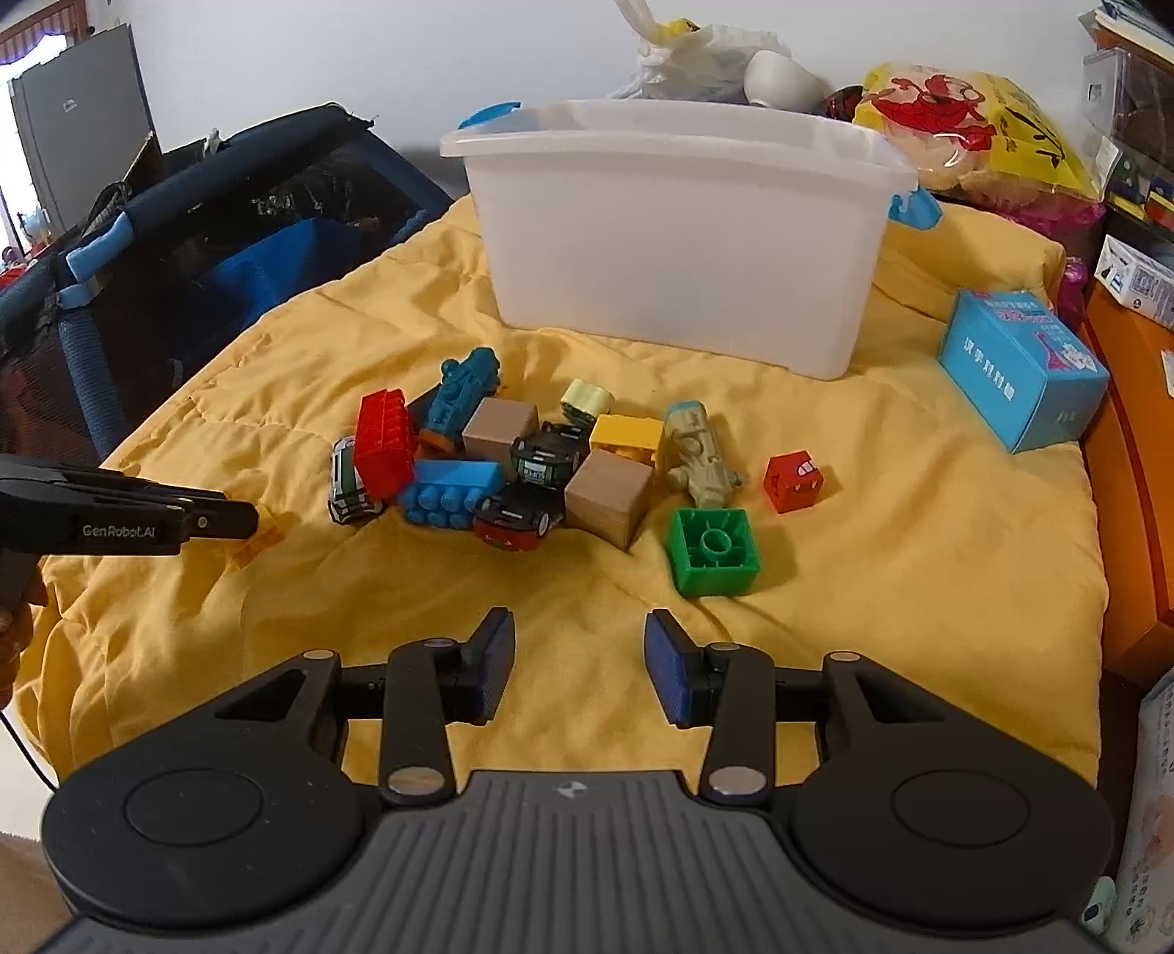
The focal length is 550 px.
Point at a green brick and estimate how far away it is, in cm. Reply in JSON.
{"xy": [709, 550], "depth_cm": 21.2}
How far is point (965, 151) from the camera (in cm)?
31.4
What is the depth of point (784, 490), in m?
0.239
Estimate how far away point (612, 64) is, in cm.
65.8
